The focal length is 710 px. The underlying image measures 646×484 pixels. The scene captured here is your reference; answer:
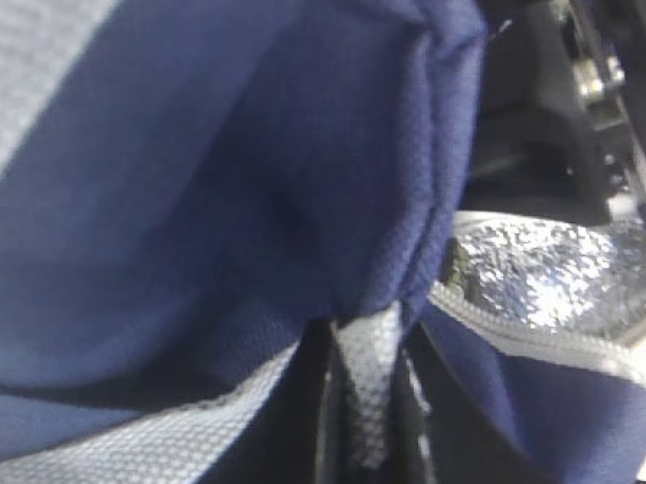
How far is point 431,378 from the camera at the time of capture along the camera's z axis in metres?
0.097

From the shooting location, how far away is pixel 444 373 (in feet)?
0.323

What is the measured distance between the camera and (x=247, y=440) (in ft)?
0.274

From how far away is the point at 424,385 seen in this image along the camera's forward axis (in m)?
0.095

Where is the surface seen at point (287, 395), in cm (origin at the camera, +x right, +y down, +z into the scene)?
(-0.4, 1.9, 9.3)

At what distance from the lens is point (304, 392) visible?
9.3 centimetres

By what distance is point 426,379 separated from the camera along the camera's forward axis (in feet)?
0.316

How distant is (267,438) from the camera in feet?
0.273

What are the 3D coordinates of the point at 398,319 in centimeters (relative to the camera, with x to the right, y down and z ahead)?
(1.1, 1.2, 10.7)

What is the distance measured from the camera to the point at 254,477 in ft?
0.248

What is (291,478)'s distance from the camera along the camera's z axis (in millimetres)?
75
